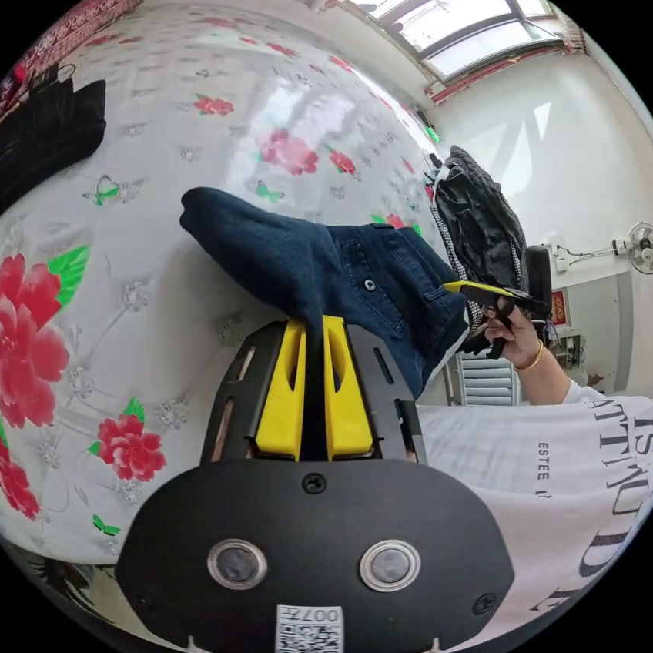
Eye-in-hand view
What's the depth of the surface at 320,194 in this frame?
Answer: 407 mm
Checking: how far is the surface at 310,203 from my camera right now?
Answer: 385 mm
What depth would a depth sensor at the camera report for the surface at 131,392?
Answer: 180 mm
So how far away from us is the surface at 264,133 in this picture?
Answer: 339 mm
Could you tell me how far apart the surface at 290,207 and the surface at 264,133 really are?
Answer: 208 mm
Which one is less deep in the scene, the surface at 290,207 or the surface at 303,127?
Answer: the surface at 290,207
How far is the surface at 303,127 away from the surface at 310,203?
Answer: 274 mm
